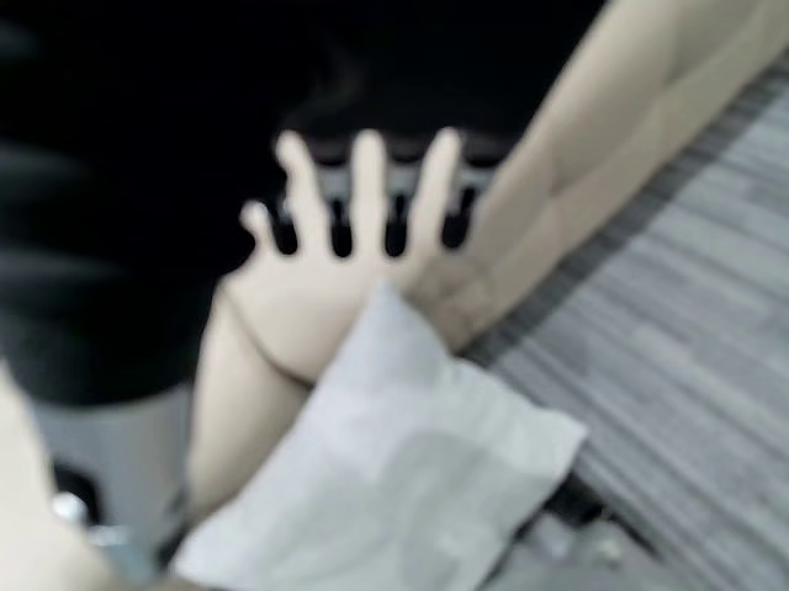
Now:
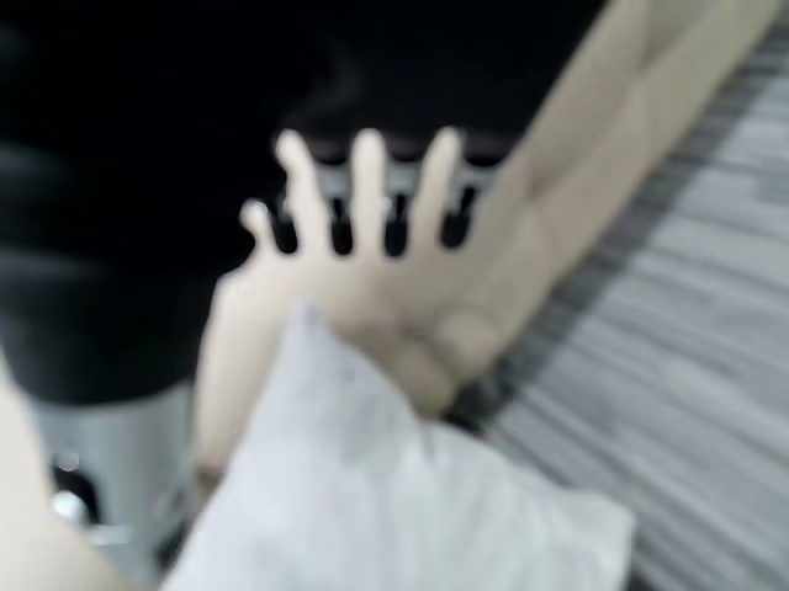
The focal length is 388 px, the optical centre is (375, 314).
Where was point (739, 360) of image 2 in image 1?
[693, 332]
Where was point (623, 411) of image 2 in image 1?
[596, 362]
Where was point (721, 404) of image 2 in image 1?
[671, 364]
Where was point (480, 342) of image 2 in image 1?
[496, 299]
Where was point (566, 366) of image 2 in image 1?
[560, 322]
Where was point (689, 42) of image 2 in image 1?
[720, 56]
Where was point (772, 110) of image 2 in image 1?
[781, 117]
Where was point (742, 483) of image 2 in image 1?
[672, 421]
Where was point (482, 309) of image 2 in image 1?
[504, 275]
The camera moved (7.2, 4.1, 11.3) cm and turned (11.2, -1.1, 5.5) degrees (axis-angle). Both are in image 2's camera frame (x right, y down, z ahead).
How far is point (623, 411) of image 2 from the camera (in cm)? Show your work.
Same point in image 1: (596, 362)
Lens distortion: small
With the camera's turn undone = (596, 362) rotated by (-11.2, 1.1, -5.5) degrees = (623, 419)
Shift in y = 419 − 411 = 8 px, too small to triangulate
Depth ≈ 46.5 cm
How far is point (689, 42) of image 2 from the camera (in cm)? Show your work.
Same point in image 1: (720, 56)
Lens distortion: small
With the camera's turn undone = (720, 56) rotated by (-11.2, 1.1, -5.5) degrees = (675, 123)
Shift in y = 123 − 42 = 81 px
Pixels from centre = 123 − 314 = -191 px
Depth = (focal length × move down − pixels from centre × move ahead) ÷ shift = (388 × 4.1 − (-191) × 11.3) ÷ 81 = (1590.8 − (-2158.3)) ÷ 81 = 3749.1 ÷ 81 = 46.3 cm
